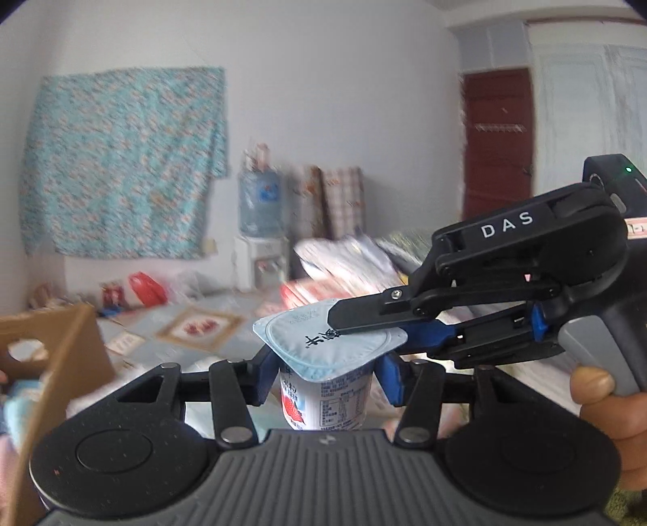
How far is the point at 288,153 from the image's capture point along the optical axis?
1820mm

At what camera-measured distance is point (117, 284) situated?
1.55 metres

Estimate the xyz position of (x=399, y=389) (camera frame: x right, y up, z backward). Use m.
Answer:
(0.026, -0.041, -0.102)

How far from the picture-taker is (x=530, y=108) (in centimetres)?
189.6

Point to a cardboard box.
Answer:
[60,356]

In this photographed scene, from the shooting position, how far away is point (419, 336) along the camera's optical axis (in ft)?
0.50

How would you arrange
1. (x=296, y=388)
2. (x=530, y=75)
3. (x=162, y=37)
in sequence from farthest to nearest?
(x=530, y=75)
(x=162, y=37)
(x=296, y=388)

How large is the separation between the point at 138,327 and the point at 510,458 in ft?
1.93

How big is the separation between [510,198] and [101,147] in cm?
308.4

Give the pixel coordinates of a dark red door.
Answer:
(497, 142)

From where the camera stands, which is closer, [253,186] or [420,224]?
[253,186]

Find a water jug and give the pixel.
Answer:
(258, 204)

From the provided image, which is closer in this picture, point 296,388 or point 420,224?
point 296,388

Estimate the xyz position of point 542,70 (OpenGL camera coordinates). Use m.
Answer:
(1.919, 1.814, -1.704)

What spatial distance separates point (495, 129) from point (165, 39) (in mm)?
2741

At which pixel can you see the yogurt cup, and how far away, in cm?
(327, 395), 12.3 cm

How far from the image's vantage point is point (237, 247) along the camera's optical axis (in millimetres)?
1802

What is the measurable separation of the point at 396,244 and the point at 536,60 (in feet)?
8.87

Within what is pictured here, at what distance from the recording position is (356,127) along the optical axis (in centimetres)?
198.8

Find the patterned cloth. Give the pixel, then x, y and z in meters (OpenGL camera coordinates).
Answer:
[210, 320], at (-0.214, -0.085, -0.529)

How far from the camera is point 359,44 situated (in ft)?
6.08
